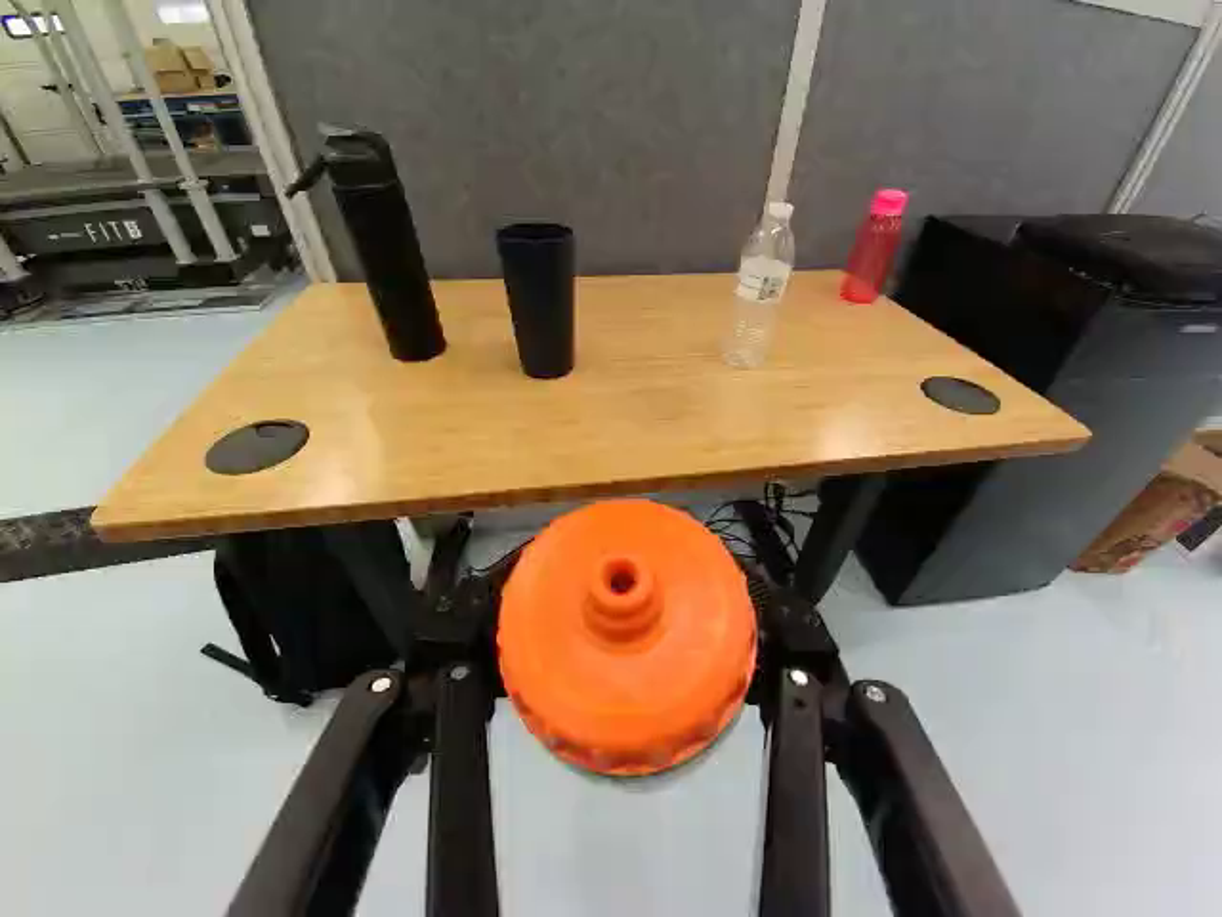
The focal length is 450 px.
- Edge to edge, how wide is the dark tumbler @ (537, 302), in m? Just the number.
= 0.076
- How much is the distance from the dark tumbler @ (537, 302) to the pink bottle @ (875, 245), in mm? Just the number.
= 607
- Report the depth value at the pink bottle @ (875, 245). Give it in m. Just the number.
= 0.763
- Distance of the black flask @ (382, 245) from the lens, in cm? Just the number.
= 52.3
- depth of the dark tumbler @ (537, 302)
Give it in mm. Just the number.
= 526
